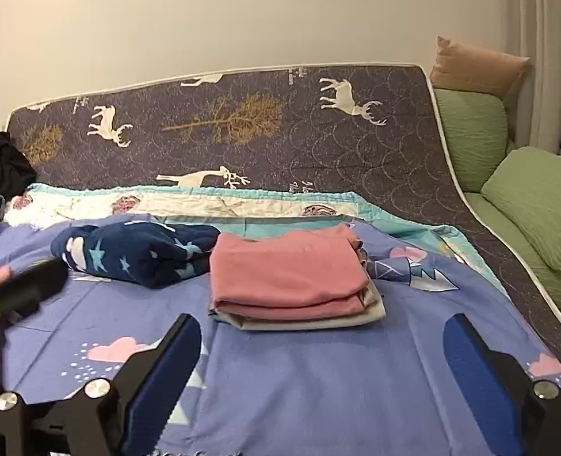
Operator: What depth would a depth sensor at the camera report for the point at column 310, row 296? Report lengths in metres.
Robot: 0.428
Operator: depth of the point at column 539, row 194
Report lengths in metres.
Robot: 0.849
Operator: i need the depth for the point at column 213, row 151
Report lengths in metres.
Robot: 1.197
Operator: At what distance from the camera does the point at column 213, row 91 appear? Report lengths in metres.
Robot: 1.281
Operator: Let me know the depth of the point at column 377, row 140. Report lengths in metres.
Robot: 1.165
Operator: How far does the point at column 286, row 116 lie from the point of view of this shot? Report lengths in metres.
Robot: 1.226
